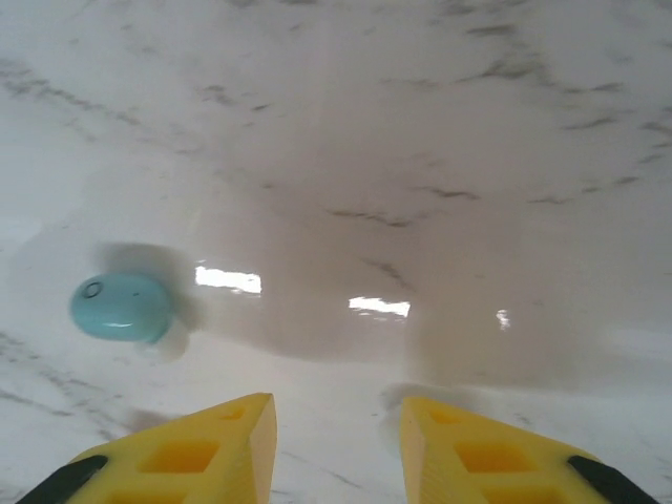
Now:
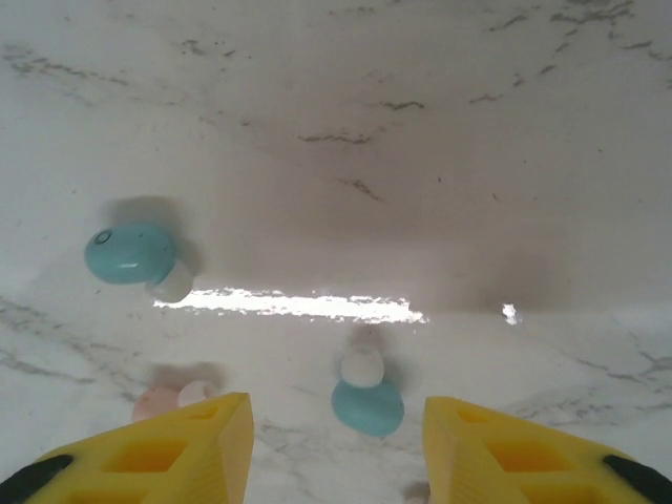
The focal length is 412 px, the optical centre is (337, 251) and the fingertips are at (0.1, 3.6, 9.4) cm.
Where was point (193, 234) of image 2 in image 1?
[195, 290]
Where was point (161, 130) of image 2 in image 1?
[170, 179]
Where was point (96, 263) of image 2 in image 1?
[82, 318]
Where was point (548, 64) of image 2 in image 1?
[629, 175]
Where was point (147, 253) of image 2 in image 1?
[142, 313]
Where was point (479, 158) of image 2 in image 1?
[529, 261]
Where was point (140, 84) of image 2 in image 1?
[152, 125]
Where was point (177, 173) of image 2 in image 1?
[184, 226]
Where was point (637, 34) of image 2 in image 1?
out of view
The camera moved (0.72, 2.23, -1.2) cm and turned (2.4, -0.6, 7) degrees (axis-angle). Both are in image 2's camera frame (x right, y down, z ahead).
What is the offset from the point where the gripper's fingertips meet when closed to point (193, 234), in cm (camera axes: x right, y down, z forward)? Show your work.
In image 1: (195, 290)
Lens distortion: small
Corrected for the turn = (195, 290) rotated by (-2.4, 0.6, -7) degrees = (206, 324)
Disparity in y = 324 − 234 = 90 px
Pixels from centre = 324 − 251 = 73 px
Depth = (focal length × move down − pixels from centre × move ahead) ÷ disparity = (412 × 2.23 − 73 × (-1.2)) ÷ 90 = (918.76 − (-87.6)) ÷ 90 = 1006.36 ÷ 90 = 11.2 cm
Right of the camera = (x − centre x) × depth ÷ focal length = (193 − 337) × 11.2 ÷ 412 = -3.9 cm
Down from the camera = (y − centre y) × depth ÷ focal length = (234 − 251) × 11.2 ÷ 412 = -0.5 cm
Offset = (right, down, depth) − fingertips = (-3.9, -0.5, 11.2) − (0.1, 3.6, 9.4) = (-4.0, -4.1, 1.8) cm
Would closing now pinch that exact spot? no
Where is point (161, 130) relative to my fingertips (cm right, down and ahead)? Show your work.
In image 1: (170, 179)
Lens distortion: small
Corrected for the turn = (170, 179) rotated by (-2.4, 0.6, -7) degrees = (169, 217)
Disparity in y = 217 − 130 = 87 px
Pixels from centre = 217 − 251 = -34 px
Depth = (focal length × move down − pixels from centre × move ahead) ÷ disparity = (412 × 2.23 − (-34) × (-1.2)) ÷ 87 = (918.76 − 40.8) ÷ 87 = 877.96 ÷ 87 = 10.1 cm
Right of the camera = (x − centre x) × depth ÷ focal length = (161 − 337) × 10.1 ÷ 412 = -4.3 cm
Down from the camera = (y − centre y) × depth ÷ focal length = (130 − 251) × 10.1 ÷ 412 = -3.0 cm
Offset = (right, down, depth) − fingertips = (-4.3, -3.0, 10.1) − (0.1, 3.6, 9.4) = (-4.4, -6.6, 0.7) cm
Would closing now pinch that exact spot? no
